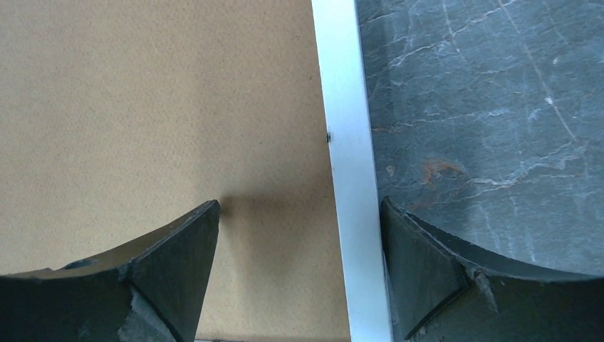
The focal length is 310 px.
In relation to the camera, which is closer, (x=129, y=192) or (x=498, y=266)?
(x=498, y=266)

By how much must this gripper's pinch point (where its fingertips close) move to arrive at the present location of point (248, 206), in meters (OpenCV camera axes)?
(-0.025, 0.001, 0.007)

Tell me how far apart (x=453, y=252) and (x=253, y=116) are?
0.107 m

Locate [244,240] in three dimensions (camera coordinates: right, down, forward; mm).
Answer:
(-29, 35, 159)

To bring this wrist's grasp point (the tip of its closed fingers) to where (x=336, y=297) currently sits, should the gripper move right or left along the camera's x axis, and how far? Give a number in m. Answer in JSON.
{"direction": "right", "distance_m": 0.019}

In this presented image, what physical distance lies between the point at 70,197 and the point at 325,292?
156 millimetres

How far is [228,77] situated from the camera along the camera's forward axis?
149 mm

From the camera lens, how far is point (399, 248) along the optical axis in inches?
4.50

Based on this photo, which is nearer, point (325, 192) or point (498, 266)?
point (498, 266)

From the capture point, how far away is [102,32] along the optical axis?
0.554 feet

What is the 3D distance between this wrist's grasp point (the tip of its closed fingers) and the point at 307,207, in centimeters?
0.5

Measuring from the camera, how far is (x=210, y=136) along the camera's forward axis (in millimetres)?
153

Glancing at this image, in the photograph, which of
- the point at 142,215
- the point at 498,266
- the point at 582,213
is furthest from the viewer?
the point at 142,215

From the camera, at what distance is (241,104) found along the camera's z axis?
151 mm

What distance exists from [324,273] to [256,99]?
0.302 feet

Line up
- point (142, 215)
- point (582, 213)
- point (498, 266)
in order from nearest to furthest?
point (498, 266) → point (582, 213) → point (142, 215)

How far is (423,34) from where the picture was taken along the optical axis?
143 mm

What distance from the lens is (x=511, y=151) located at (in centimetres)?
13.7

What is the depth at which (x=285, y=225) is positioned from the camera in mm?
153

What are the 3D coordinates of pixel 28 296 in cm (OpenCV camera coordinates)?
(-4.1, 1.9, 4.6)

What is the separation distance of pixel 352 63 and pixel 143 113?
4.35 inches

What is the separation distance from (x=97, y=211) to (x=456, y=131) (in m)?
0.195

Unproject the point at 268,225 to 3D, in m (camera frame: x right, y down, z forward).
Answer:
(-0.016, 0.027, 0.155)

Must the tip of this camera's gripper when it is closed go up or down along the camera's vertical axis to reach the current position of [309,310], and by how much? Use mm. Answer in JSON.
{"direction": "down", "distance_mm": 52}

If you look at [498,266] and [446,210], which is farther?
[446,210]

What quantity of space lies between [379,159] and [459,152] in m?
0.037

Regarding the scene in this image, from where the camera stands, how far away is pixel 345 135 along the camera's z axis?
137mm
